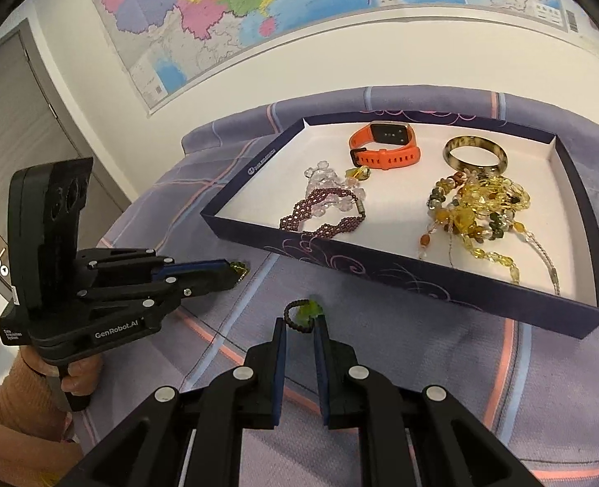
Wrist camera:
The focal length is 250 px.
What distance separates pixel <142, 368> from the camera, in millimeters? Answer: 156mm, roughly.
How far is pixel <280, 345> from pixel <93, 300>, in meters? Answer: Estimated: 0.113m.
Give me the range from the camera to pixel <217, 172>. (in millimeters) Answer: Depth: 346mm.
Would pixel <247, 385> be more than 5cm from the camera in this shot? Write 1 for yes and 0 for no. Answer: 1
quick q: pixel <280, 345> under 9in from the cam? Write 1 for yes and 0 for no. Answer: 1
